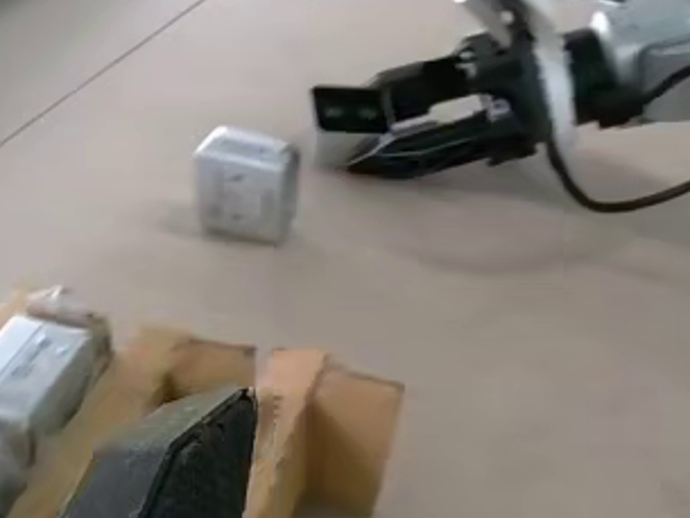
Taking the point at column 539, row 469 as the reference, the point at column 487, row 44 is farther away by 132 mm.
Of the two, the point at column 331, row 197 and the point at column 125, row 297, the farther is the point at column 331, row 197.
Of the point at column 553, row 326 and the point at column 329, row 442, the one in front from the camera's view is the point at column 329, row 442.
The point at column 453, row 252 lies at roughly 402 mm from the camera.
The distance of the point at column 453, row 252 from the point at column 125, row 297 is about 144 mm.
